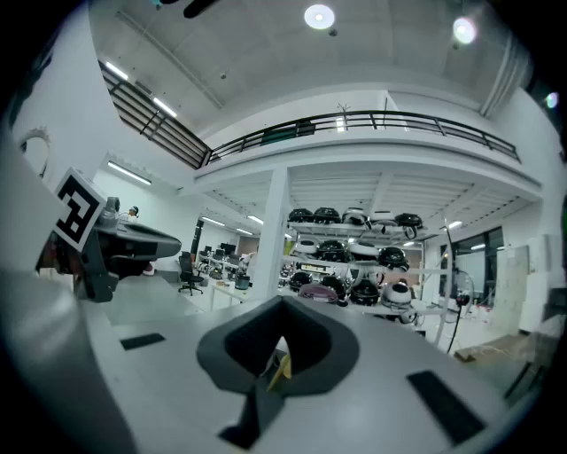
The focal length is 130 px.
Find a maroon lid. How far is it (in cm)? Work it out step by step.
Pixel: (312, 291)
Endpoints: (300, 288), (337, 296)
Size in the image = √((337 - 300)² + (296 - 288)²) = 38 px
True size ≈ 24.8 cm
Depth = focal length × true size / size in the image = 130 × 24.8 / 38 = 84.8 cm
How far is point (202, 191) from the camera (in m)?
2.84
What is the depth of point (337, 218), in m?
1.47
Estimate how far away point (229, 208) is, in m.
3.92
